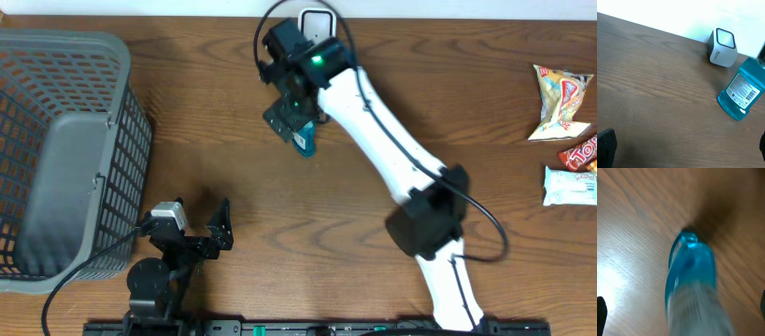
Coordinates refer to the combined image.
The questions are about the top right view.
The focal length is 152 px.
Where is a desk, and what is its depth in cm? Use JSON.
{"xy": [630, 93], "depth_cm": 30.6}
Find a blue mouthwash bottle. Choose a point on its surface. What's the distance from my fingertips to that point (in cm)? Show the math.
Where the fingertips would meet: at (685, 138), depth ~ 9.5 cm
Blue mouthwash bottle: at (745, 93), depth ~ 31.2 cm
Ahead = object depth - fingertip depth = 31.2 - 9.5 = 21.7 cm
Right of the fingertips ~ 12.0 cm
Down from the fingertips ~ -1.5 cm
Distance = sqrt(ahead**2 + right**2 + down**2) = sqrt(21.7**2 + 12.0**2 + (-1.5)**2) = 24.8 cm
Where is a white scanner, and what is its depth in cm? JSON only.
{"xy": [722, 46], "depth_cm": 48.1}
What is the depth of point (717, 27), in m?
0.536
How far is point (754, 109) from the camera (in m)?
0.408
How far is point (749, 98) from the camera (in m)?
0.311
